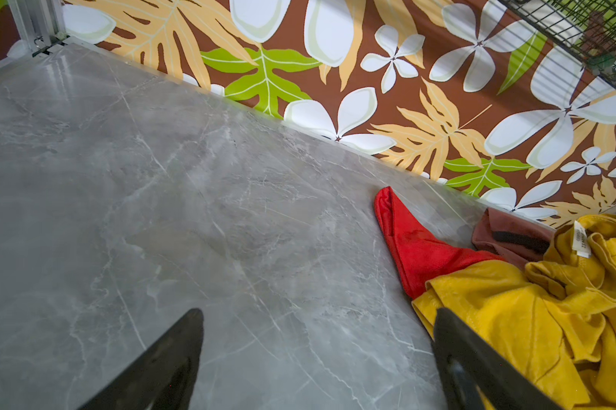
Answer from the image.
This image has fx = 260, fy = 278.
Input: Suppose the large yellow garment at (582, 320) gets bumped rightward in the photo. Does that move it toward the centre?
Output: no
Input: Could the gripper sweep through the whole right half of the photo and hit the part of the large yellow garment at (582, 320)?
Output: yes
